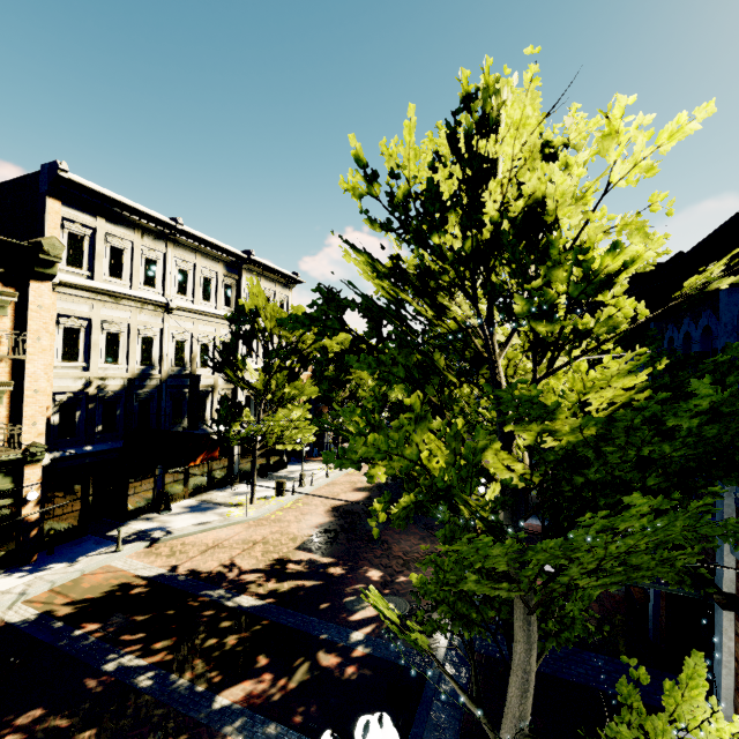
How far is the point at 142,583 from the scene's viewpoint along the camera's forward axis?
40.0 ft

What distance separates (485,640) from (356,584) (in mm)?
4448

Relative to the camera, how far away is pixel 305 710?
778 cm

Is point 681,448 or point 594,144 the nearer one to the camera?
point 594,144

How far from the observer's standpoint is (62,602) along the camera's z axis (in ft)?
36.4

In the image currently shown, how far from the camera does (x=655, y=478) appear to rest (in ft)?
12.0

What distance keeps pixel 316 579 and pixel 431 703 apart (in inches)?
231

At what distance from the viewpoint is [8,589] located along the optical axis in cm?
1143

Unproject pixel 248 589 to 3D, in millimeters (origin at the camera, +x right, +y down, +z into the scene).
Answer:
(-3947, 7195, 12086)

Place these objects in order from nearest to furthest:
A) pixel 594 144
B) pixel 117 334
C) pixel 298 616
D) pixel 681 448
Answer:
pixel 594 144 → pixel 681 448 → pixel 298 616 → pixel 117 334

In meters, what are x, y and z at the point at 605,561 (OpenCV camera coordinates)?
(2.35, 1.91, 3.67)

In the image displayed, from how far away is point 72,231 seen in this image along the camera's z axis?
14.7 m

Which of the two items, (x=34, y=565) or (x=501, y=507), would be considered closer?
(x=501, y=507)

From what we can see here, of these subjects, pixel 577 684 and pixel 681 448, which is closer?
pixel 681 448

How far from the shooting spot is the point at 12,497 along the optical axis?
12.6 m

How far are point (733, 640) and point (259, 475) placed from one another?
22.7 m

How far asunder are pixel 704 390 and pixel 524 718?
173 inches

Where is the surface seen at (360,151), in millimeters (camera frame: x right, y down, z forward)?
(-106, -2655, 4508)

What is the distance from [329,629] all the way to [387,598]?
7.44ft

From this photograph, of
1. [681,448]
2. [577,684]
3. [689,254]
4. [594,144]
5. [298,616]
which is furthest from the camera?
[298,616]

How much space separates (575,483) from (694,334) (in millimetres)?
6714

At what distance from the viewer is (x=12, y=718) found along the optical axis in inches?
291

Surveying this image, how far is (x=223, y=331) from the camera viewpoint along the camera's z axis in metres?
22.0
